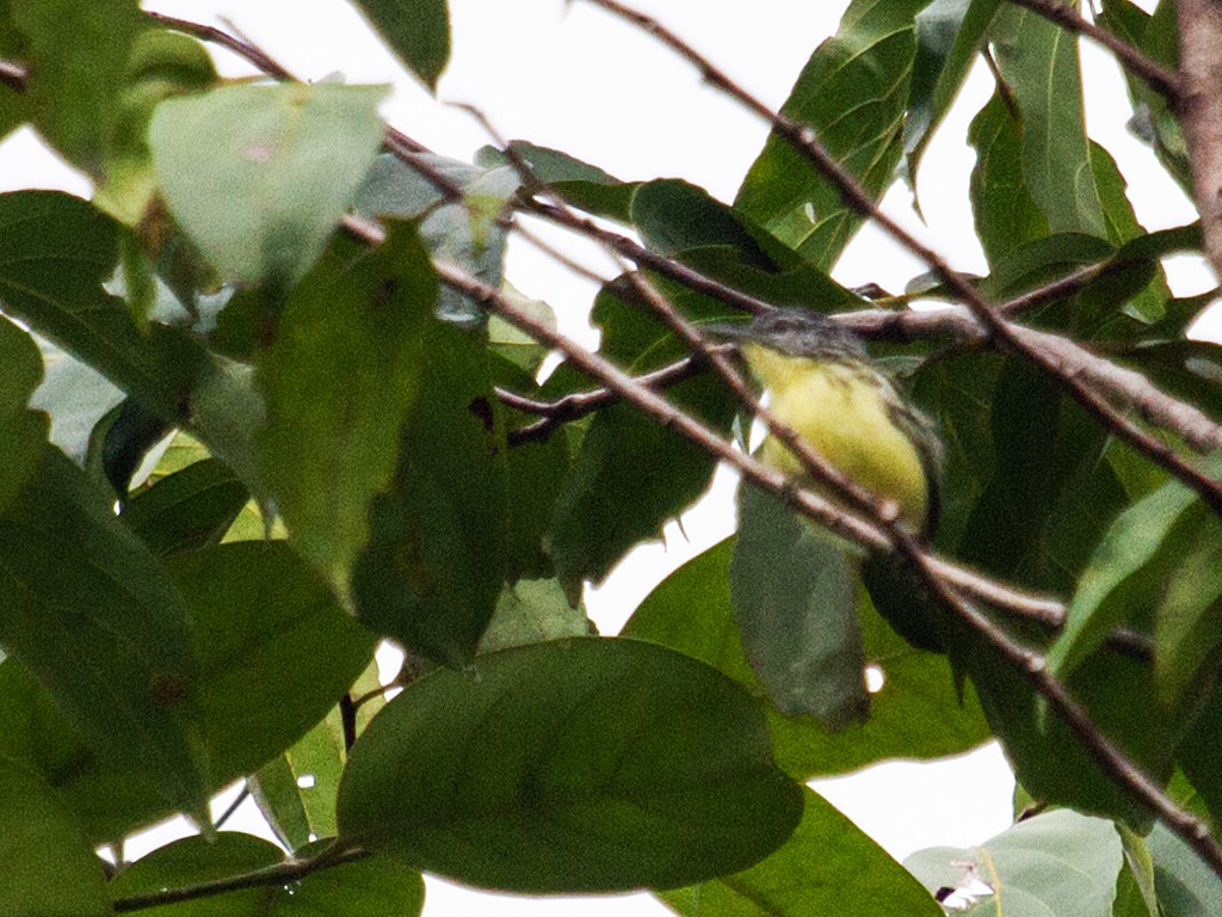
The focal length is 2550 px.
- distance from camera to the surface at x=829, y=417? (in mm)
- 629 mm
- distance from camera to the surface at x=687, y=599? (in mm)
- 651 mm
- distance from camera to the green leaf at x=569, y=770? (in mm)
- 571 mm
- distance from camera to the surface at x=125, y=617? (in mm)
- 529 mm
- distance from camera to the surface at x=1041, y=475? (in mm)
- 591 mm
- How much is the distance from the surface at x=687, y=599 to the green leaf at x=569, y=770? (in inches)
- 3.6 in
